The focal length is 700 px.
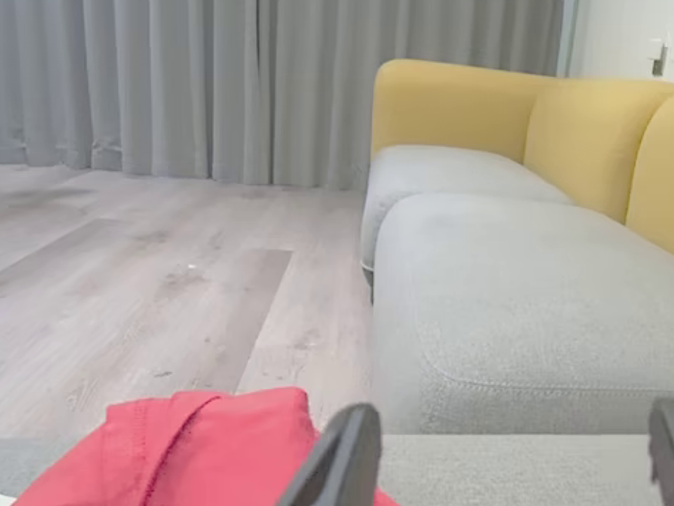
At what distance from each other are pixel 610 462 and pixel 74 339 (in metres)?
1.44

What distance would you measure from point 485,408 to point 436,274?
0.35 metres

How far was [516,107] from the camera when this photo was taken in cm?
283.7

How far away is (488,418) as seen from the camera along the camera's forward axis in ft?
2.18

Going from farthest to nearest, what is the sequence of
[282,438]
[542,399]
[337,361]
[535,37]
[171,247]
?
[535,37]
[171,247]
[337,361]
[542,399]
[282,438]

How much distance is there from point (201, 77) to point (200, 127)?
23.5 cm

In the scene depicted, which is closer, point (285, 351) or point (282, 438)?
point (282, 438)

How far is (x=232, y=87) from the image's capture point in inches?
148.52

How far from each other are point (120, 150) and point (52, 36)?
56.2 centimetres

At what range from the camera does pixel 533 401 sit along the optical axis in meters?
0.67

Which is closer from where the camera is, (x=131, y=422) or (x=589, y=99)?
(x=131, y=422)

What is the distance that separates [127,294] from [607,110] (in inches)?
53.01

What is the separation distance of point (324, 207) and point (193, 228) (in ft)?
2.46

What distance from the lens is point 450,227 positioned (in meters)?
1.25

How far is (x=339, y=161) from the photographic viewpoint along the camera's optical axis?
151.28 inches

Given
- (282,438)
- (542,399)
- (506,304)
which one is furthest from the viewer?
(506,304)

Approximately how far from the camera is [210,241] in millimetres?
2585

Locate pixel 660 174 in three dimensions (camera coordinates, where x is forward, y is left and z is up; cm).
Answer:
(149.0, -71.6, 18.7)

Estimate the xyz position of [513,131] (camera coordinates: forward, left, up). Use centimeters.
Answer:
(285.7, -71.4, 49.7)

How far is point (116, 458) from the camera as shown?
29.4 cm

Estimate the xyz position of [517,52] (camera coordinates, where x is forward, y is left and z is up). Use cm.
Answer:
(367.6, -93.4, 104.2)

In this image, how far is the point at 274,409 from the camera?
0.990ft

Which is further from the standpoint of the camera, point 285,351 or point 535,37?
point 535,37
